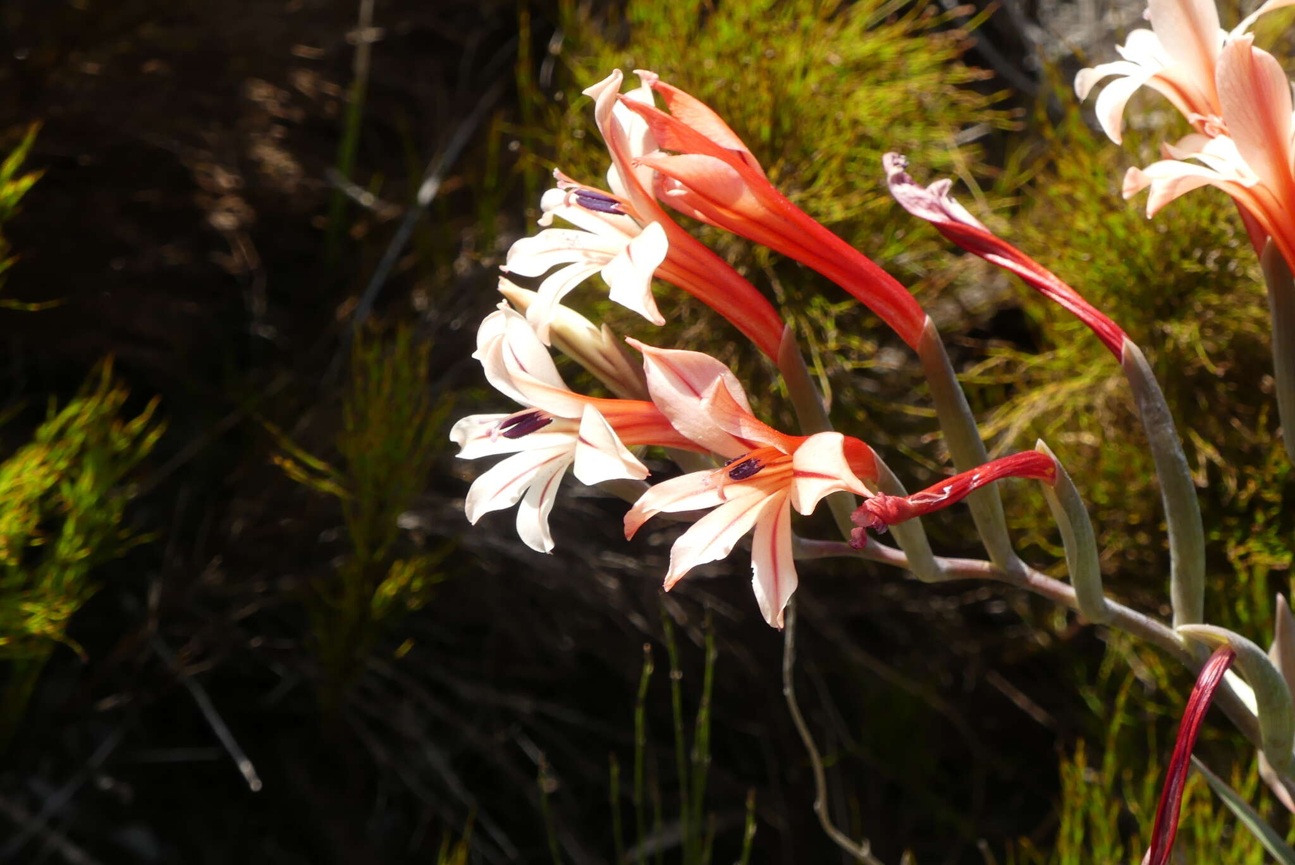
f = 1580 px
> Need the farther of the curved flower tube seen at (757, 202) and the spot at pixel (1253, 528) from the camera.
spot at pixel (1253, 528)
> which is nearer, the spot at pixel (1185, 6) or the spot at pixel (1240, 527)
spot at pixel (1185, 6)
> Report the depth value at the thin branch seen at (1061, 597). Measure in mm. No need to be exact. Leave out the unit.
204
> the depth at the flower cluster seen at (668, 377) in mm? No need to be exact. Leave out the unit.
180
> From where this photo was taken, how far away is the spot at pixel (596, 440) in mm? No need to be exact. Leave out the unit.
180
